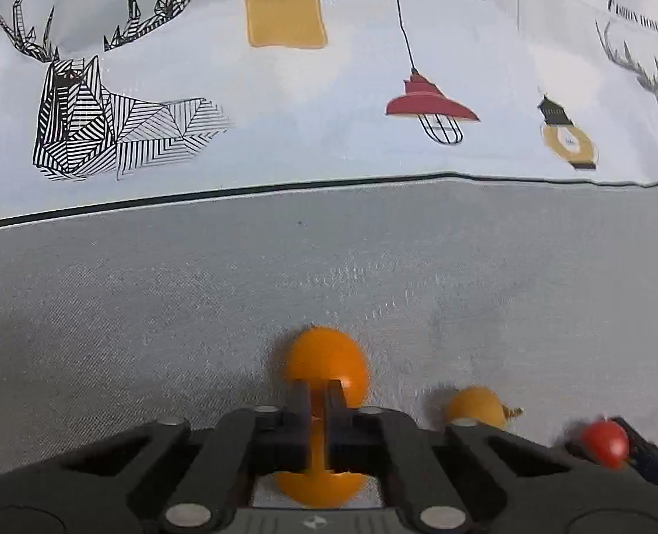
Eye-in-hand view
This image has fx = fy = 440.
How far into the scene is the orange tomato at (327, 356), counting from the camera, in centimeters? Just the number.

17.5

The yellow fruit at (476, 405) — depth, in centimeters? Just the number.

18.6

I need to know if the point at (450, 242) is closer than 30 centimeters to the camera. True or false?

true

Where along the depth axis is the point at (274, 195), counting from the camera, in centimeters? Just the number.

23.7

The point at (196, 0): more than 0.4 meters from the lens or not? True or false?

false

